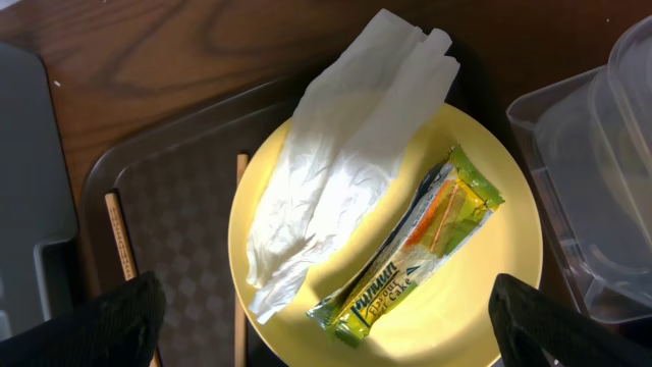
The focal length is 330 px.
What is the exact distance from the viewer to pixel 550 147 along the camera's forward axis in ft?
0.660

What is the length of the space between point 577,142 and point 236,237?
0.218 meters

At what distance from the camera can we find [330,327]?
204 millimetres

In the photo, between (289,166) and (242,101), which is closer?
(289,166)

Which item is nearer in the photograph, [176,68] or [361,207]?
[361,207]

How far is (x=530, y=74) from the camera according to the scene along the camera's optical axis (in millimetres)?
208

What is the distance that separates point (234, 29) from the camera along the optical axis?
0.815 feet

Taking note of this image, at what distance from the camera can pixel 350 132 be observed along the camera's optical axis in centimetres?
19.6

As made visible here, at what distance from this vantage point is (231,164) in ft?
0.773

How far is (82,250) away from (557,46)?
1.201 ft

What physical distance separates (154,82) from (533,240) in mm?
284

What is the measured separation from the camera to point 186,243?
239mm

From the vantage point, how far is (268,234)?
0.211 metres

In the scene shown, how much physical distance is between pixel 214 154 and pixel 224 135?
16mm

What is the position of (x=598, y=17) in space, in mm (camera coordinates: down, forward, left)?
(-102, 204, -172)

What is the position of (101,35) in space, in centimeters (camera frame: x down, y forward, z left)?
(-12.1, 27.0, 18.3)

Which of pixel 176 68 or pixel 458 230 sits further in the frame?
pixel 176 68

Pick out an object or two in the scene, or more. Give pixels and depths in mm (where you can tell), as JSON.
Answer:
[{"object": "green-and-yellow sachet", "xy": [418, 250], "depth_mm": 200}, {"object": "yellow plate", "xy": [489, 275]}, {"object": "crumpled white napkin", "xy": [336, 174], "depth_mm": 198}]
